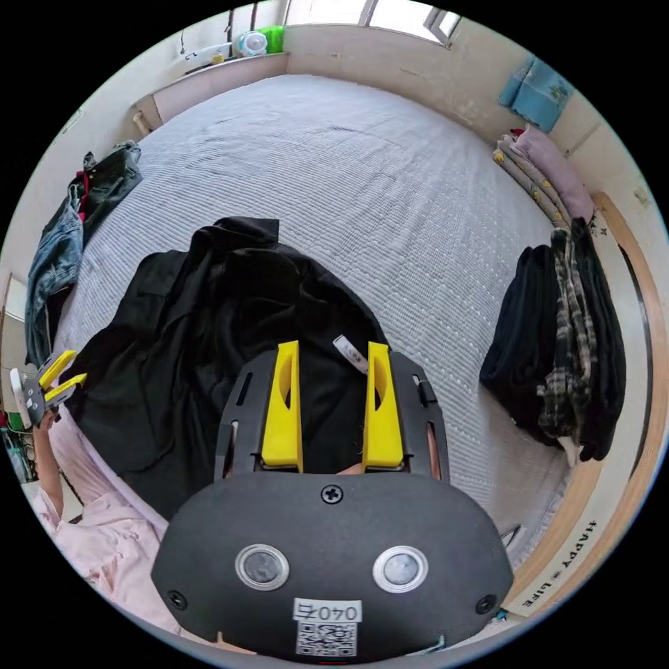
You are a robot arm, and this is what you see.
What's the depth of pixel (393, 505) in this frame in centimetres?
About 4.0 centimetres.
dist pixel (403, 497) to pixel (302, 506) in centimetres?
About 2.8 centimetres.
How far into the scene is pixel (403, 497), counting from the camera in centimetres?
About 4.2 centimetres.
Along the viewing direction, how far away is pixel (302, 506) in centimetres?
About 4.1 centimetres.
